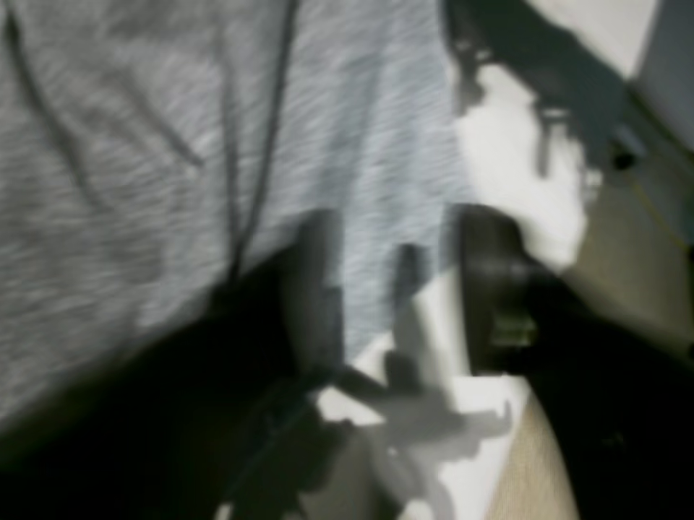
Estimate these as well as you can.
In camera coordinates, the surface at x=403, y=183 has a depth of 20cm.
By my estimate, the surface at x=606, y=108 is 27cm from the camera.
From the viewpoint of this photo, the surface at x=583, y=131 is 26cm away.
Between the surface at x=400, y=207 and the surface at x=18, y=235, the one that comes first in depth is the surface at x=18, y=235.
